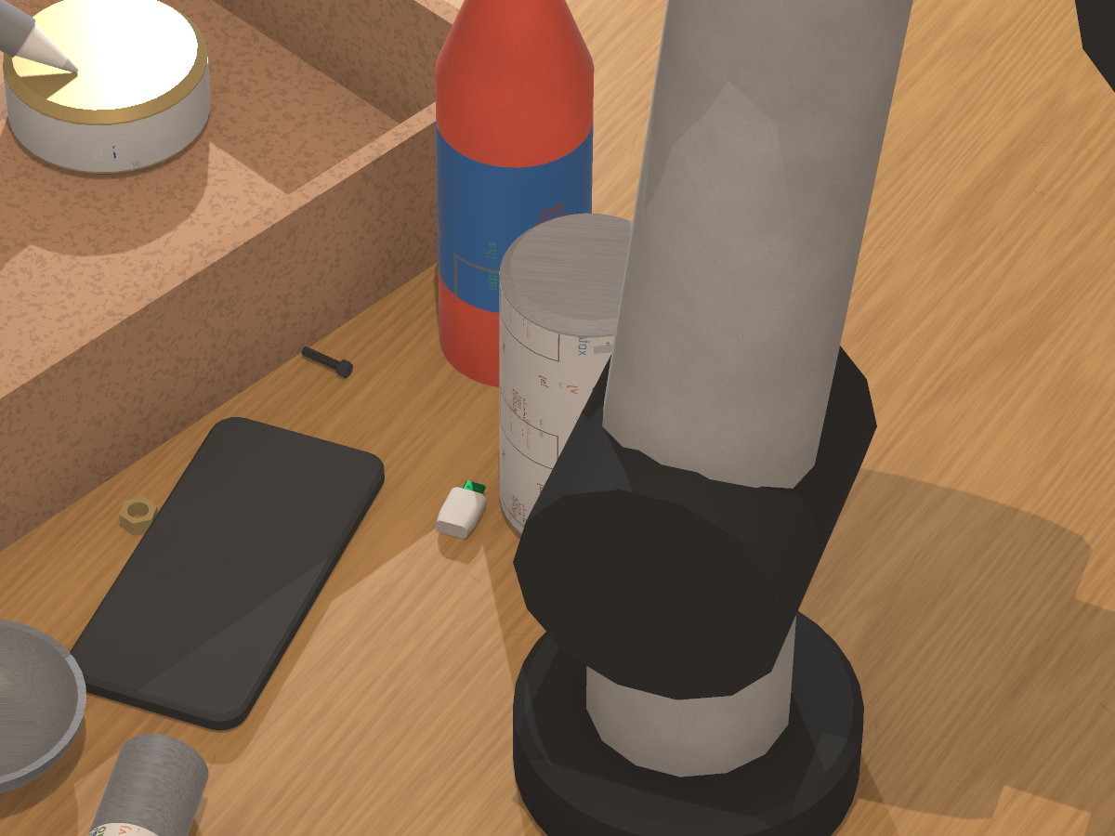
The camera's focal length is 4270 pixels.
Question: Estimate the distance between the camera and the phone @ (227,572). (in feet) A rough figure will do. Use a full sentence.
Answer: In this image, the depth of the phone @ (227,572) is roughly 5 ft.

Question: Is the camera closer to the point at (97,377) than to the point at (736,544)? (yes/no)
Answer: no

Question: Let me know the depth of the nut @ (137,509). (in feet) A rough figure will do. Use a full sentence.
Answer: In this image, the depth of the nut @ (137,509) is roughly 5 ft.

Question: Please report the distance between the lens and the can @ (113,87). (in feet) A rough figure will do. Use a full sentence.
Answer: The picture puts the can @ (113,87) at a depth of 6 ft.

